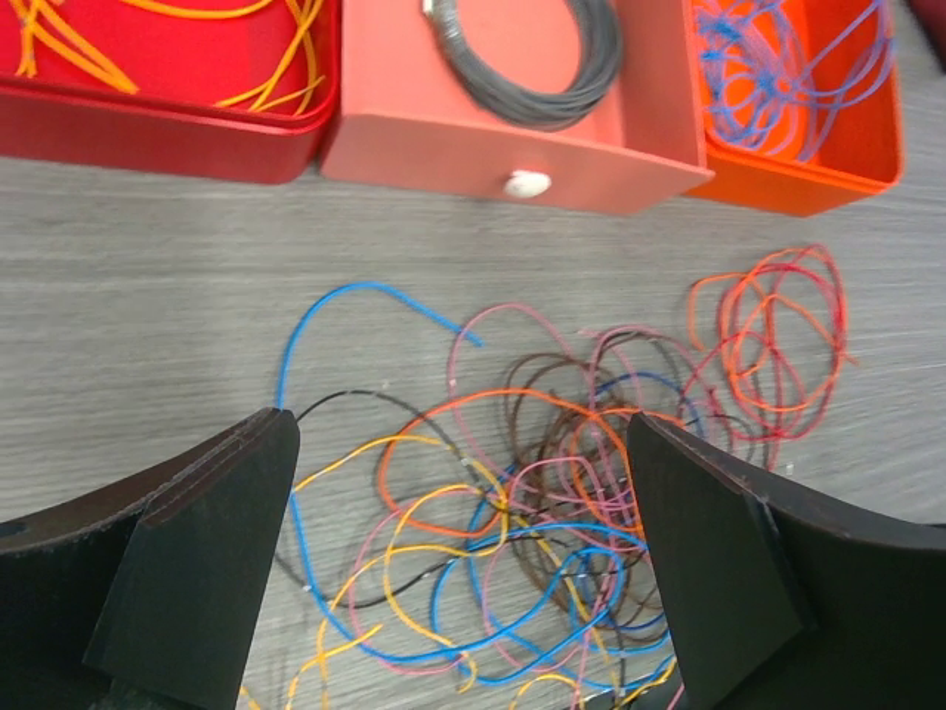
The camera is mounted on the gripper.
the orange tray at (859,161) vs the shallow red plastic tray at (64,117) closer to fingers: shallow red plastic tray
